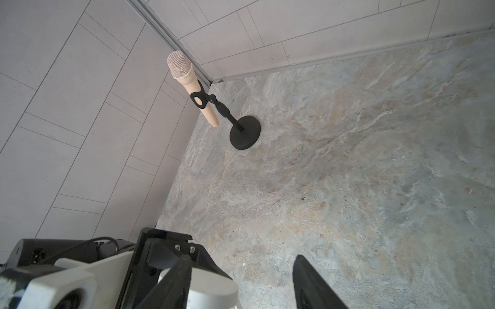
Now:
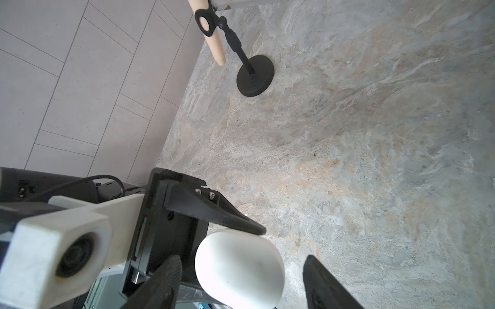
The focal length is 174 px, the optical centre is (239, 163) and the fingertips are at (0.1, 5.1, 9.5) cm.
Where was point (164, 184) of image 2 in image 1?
[148, 242]
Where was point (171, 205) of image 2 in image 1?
[152, 262]
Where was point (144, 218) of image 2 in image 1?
[131, 274]
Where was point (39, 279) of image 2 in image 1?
out of view
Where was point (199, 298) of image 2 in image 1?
out of view
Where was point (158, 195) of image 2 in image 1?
[144, 252]
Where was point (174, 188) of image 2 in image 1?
[155, 246]
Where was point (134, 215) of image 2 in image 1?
[122, 272]
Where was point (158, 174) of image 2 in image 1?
[145, 233]
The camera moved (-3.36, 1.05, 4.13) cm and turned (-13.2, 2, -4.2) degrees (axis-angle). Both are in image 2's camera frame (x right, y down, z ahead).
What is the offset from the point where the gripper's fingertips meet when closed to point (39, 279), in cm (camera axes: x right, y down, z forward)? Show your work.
Match in image 1: out of view, so can't triangulate
Depth ≈ 7.5 cm
Right of the camera ≈ -8.7 cm
Down from the camera ≈ 4.7 cm
From the fingertips = (right, down, depth) − fingertips = (-8.7, 4.7, 7.5) − (0.1, 5.1, 9.5) = (-8.8, -0.4, -2.0) cm
Would closing now pinch that exact spot? no
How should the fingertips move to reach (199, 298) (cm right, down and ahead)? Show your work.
Match in image 1: out of view, so can't triangulate
Depth ≈ 13.9 cm
Right of the camera ≈ -3.2 cm
Down from the camera ≈ 10.0 cm
From the fingertips = (right, down, depth) − fingertips = (-3.2, 10.0, 13.9) − (0.1, 5.1, 9.5) = (-3.3, 4.9, 4.4) cm
Would closing now pinch that exact spot? no
